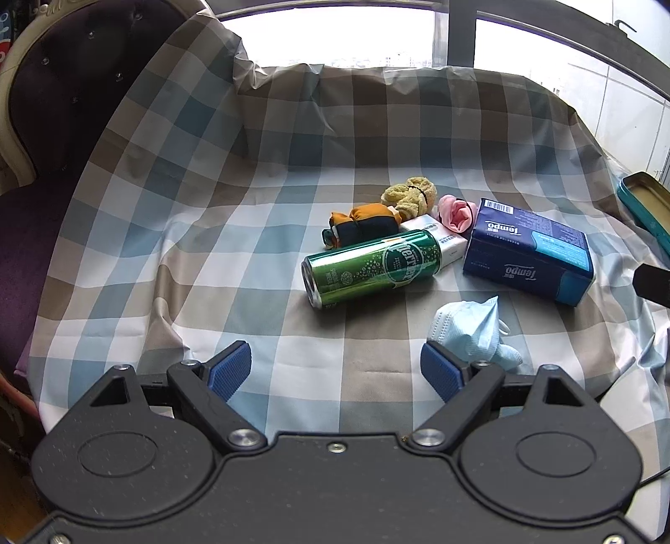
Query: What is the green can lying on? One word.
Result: Cloth
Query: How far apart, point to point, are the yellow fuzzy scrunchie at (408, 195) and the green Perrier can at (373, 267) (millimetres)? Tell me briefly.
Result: 159 mm or so.
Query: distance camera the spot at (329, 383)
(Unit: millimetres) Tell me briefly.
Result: Depth: 264 mm.
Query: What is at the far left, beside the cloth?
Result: It is a dark purple upholstered chair with a pale frame.
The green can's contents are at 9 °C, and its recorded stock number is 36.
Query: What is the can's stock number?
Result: Stock number 36
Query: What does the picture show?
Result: A robot gripper faces a checked cloth holding a few small items, including a drink can, a box, a face mask and scrunchies.
